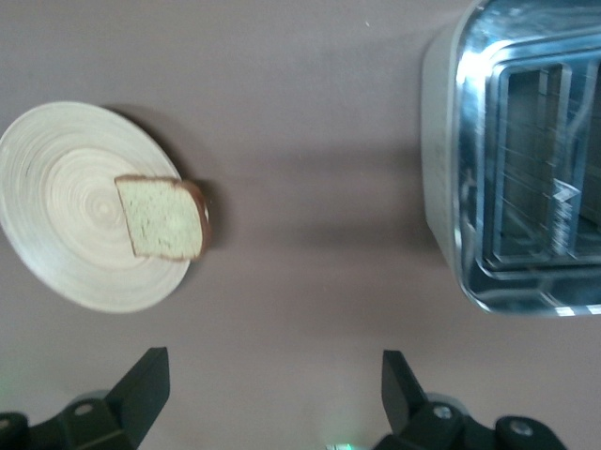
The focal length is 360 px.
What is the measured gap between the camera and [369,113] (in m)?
0.433

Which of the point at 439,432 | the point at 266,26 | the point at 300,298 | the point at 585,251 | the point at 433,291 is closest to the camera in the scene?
the point at 439,432

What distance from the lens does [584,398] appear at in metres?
0.511

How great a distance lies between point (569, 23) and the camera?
8.75 inches

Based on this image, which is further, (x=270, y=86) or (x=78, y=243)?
(x=78, y=243)

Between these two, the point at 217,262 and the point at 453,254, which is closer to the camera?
the point at 453,254

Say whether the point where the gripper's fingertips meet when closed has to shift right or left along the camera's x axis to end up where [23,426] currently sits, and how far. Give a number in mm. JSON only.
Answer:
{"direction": "left", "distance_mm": 70}

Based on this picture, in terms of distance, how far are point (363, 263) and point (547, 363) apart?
0.293m

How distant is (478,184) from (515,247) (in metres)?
0.062

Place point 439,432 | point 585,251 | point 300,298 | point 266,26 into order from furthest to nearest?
point 300,298 > point 266,26 > point 585,251 > point 439,432

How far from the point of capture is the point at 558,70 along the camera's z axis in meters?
0.234

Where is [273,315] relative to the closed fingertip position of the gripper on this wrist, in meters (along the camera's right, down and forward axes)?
(-0.033, 0.075, 0.387)

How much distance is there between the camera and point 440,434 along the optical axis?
0.095 meters

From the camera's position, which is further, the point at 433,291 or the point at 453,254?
the point at 433,291

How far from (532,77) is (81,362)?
0.777m

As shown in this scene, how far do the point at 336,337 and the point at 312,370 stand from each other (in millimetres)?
77

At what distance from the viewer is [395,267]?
1.615ft

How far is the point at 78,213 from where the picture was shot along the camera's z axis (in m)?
0.533

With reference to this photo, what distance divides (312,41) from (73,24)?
306 mm

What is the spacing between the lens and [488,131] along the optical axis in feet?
0.829

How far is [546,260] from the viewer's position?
277mm

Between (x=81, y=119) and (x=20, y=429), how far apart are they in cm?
45.7

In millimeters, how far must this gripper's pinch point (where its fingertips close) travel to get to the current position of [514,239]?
216

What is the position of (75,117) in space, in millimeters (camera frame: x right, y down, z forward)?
(-289, -139, 459)

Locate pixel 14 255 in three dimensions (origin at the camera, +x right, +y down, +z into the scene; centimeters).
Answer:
(-47.9, 4.8, 59.8)

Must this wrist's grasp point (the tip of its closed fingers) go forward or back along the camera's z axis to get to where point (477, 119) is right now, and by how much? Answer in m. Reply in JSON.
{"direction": "forward", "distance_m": 0.087}

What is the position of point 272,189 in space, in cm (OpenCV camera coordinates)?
(-4.0, -4.9, 48.5)
